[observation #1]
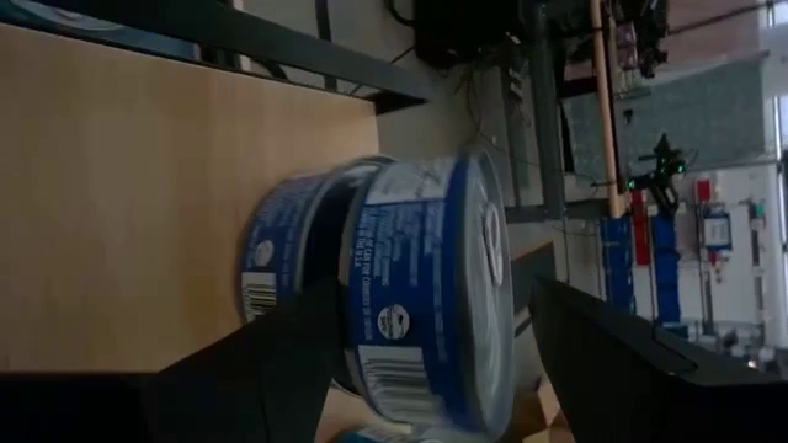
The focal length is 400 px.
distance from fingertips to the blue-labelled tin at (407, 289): 13 mm
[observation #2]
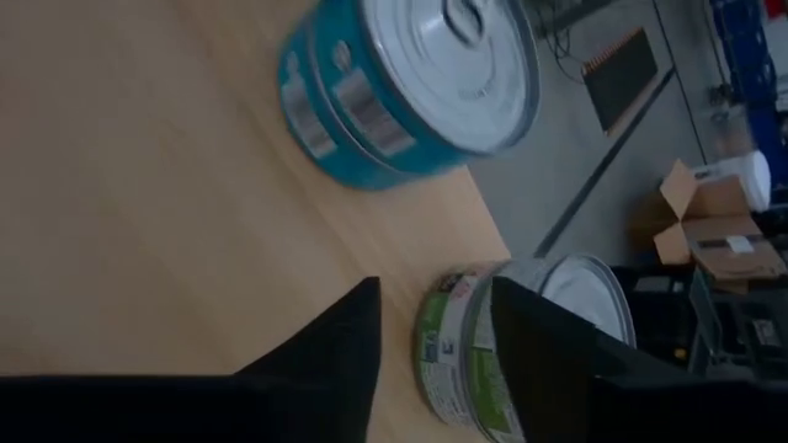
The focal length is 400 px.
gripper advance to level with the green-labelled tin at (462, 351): 35 mm
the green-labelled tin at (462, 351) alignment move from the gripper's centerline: right 15 mm and down 47 mm
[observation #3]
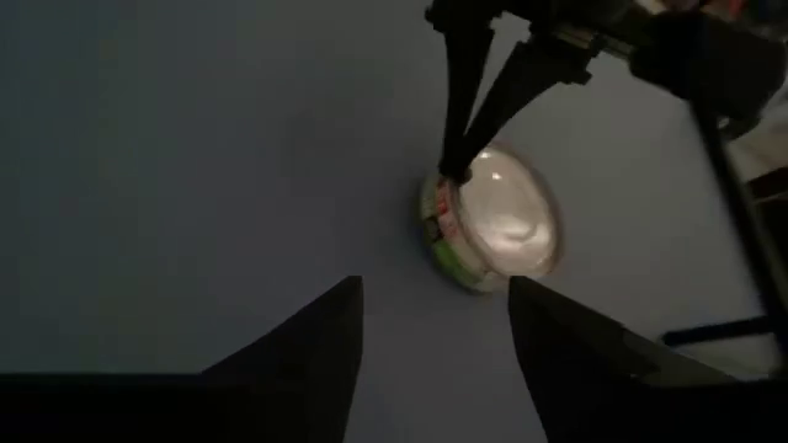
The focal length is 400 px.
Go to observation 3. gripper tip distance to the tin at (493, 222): 127 mm
